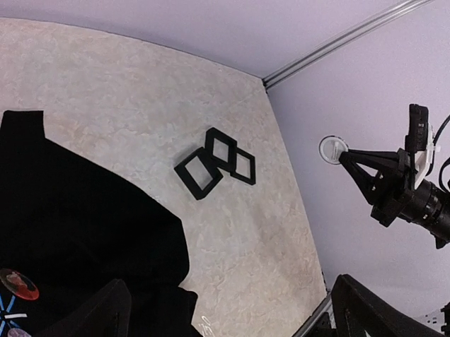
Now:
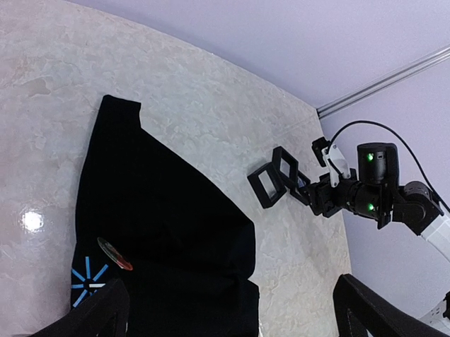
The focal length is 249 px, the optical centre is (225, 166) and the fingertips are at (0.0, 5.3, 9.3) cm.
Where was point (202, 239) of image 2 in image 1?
[118, 249]
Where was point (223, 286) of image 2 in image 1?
[141, 301]
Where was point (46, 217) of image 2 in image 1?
out of view
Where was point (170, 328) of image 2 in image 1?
out of view
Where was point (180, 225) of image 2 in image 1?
[94, 237]
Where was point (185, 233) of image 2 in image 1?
[99, 246]
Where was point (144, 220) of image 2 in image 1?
[53, 240]
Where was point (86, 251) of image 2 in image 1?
out of view
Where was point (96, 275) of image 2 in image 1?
[8, 306]
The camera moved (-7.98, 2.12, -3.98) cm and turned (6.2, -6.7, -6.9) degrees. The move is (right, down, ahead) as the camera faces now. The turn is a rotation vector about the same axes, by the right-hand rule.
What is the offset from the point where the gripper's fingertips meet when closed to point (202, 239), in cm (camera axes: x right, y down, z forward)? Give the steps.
Match in image 1: (118, 249)
Lens distortion: too large to triangulate
Depth by eye: about 31.4 cm
Right of the camera: about -3.1 cm
Down from the camera: about 9.5 cm
Offset = (right, down, depth) - fingertips = (-3.1, 9.5, 31.4) - (0.0, 5.3, 9.3) = (-3.1, 4.2, 22.1) cm
Between the fingers? no
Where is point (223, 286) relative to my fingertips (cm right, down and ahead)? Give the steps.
Match in image 1: (141, 301)
Lens distortion: too large to triangulate
Depth by eye: about 26.1 cm
Right of the camera: about -0.2 cm
Down from the camera: about 13.7 cm
Offset = (right, down, depth) - fingertips = (-0.2, 13.7, 26.1) - (0.0, 5.3, 9.3) = (-0.2, 8.4, 16.8) cm
Between the fingers? no
